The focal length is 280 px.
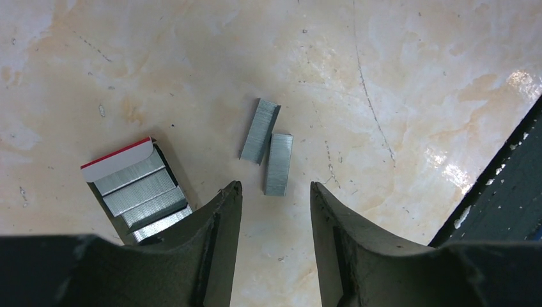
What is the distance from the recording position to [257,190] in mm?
166

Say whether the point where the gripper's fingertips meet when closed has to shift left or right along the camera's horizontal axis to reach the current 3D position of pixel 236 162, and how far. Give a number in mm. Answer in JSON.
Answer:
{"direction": "left", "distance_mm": 23}

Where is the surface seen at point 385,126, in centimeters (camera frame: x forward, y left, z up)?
(17.3, -6.9, 1.7)

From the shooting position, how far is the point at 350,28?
158 mm

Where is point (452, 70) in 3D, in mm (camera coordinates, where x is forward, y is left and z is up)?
(173, -112, 52)

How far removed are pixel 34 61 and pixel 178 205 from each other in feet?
0.333

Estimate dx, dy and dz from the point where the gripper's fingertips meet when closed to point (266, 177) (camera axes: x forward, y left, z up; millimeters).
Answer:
(14, 5, 5)

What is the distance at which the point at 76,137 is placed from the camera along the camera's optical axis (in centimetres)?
14.5

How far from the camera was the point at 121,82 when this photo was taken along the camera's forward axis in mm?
144

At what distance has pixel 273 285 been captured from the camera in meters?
0.179

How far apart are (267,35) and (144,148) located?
8.9 cm

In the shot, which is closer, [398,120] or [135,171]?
[135,171]

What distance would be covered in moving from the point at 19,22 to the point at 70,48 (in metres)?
0.023

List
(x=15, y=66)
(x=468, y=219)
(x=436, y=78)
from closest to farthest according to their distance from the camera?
1. (x=15, y=66)
2. (x=436, y=78)
3. (x=468, y=219)

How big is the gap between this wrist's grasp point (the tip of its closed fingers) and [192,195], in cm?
5.0

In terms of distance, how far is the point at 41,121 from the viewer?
0.141m

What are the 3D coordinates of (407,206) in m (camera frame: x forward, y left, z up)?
(0.185, -0.089, -0.036)

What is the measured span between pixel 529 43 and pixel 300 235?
7.67 inches

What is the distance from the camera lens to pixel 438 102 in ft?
0.577

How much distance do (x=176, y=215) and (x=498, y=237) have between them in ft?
0.736

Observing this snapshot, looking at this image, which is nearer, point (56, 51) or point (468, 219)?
point (56, 51)

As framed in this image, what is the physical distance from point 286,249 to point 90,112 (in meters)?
0.137

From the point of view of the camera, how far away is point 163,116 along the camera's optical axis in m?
0.150

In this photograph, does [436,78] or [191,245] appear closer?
[191,245]

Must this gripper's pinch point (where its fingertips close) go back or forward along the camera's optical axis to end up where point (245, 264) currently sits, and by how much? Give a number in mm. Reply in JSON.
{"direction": "forward", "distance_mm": 24}

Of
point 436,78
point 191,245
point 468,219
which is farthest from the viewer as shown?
point 468,219

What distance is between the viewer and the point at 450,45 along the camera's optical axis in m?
0.170
